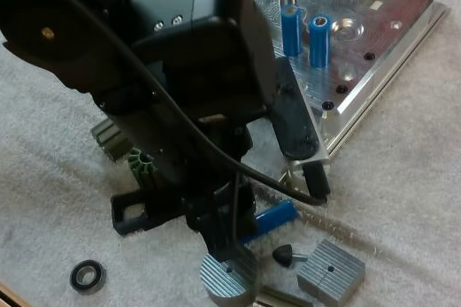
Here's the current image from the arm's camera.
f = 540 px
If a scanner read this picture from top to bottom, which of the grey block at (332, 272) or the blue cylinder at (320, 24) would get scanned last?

The grey block.

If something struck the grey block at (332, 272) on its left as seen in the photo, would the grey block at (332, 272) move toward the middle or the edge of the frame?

The edge.

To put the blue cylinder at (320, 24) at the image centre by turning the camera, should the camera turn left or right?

Right.

